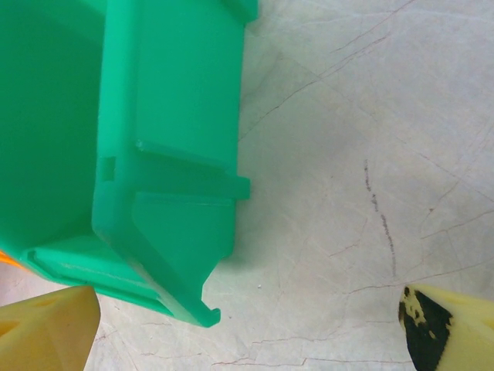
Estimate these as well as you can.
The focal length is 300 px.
How much space is there between your fingertips and the green bin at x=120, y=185? No need to be exact.

5 centimeters

